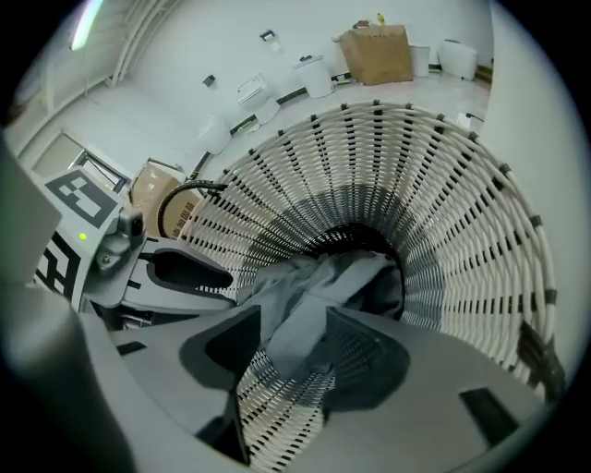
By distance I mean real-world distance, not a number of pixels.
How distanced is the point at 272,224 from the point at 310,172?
13.8 centimetres

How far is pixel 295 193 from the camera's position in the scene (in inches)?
9.78

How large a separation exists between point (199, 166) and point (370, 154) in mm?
3087

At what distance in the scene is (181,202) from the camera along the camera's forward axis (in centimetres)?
80.7

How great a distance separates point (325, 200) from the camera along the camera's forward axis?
270 mm

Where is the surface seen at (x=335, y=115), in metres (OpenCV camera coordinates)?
(0.052, -0.148, 0.130)

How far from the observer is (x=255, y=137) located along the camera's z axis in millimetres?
1420

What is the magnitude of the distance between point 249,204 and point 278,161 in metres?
0.09

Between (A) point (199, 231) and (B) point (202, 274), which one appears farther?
(A) point (199, 231)

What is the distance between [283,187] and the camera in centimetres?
23.0

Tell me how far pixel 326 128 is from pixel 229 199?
17.6 cm

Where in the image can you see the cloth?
(323, 285)

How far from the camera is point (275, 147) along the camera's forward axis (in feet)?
0.54

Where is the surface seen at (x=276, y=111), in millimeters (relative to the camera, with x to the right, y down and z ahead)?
(-213, -1764, 1506)

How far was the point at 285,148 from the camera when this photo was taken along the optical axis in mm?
168

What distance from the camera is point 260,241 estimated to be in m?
0.31

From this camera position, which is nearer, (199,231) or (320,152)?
(320,152)
